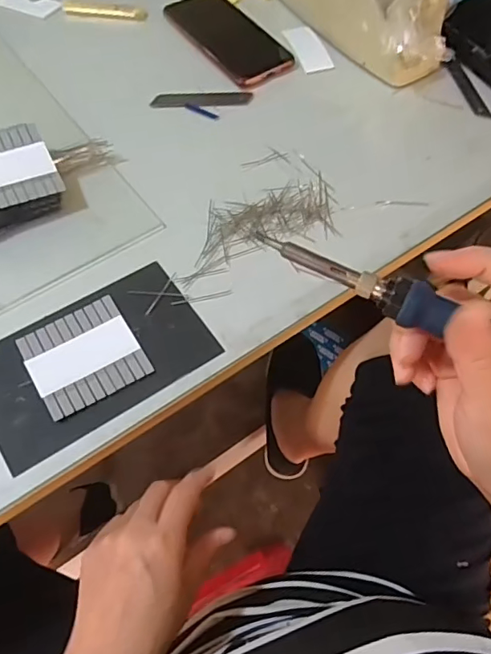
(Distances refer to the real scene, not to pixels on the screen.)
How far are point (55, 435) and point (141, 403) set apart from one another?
2.47 inches

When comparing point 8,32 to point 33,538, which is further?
point 33,538

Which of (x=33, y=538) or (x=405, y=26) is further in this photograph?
(x=33, y=538)

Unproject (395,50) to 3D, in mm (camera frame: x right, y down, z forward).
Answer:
(148, -269, 511)

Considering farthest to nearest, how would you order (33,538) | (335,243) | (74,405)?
(33,538) > (335,243) > (74,405)

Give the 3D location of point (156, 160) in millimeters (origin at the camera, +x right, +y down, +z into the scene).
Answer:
(-83, -155, 488)

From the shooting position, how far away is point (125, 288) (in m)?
0.415

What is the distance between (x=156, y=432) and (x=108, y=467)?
12.4cm

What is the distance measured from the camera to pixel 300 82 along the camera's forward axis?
1.808 ft

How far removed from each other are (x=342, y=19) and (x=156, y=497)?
22.14 inches

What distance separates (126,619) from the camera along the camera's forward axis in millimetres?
292

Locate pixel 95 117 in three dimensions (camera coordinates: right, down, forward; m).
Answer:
(-0.146, -0.203, 0.513)

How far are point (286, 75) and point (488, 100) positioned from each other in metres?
0.214

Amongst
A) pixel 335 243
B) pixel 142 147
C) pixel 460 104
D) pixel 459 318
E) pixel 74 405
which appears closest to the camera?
pixel 459 318

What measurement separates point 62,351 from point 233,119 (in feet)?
0.959

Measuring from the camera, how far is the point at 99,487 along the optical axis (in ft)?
3.052

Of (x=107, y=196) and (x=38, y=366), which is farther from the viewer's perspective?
(x=107, y=196)

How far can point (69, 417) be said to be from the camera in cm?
35.8

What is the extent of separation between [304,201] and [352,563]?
1.139ft

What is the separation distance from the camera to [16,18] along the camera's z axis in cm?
59.9

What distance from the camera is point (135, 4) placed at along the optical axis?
61.5cm

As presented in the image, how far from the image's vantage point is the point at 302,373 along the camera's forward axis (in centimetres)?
76.8

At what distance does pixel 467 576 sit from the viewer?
0.408m
